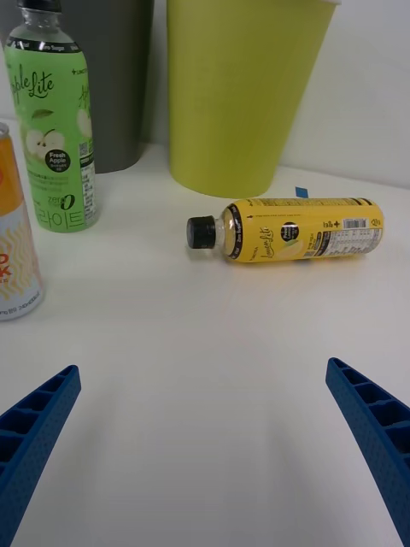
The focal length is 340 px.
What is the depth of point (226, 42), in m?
0.344
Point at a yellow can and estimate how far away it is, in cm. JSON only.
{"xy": [290, 229], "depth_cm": 31.9}
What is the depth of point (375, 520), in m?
0.181
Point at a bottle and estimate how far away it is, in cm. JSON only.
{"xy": [51, 128], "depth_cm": 28.4}
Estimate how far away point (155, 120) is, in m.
0.563
